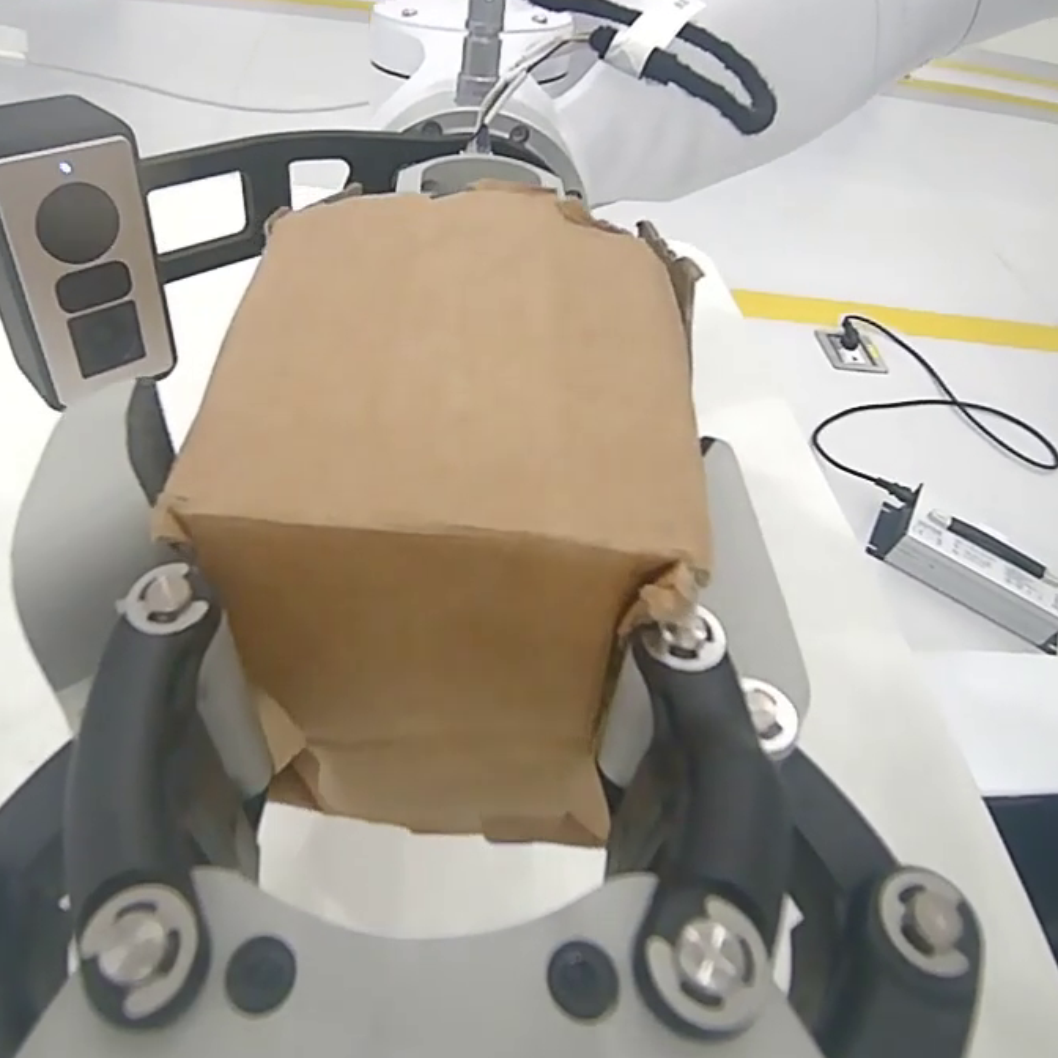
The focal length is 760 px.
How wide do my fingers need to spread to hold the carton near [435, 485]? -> 6.8 centimeters
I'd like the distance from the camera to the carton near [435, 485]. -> 9.4 centimeters
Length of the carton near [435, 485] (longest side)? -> 11.4 centimeters
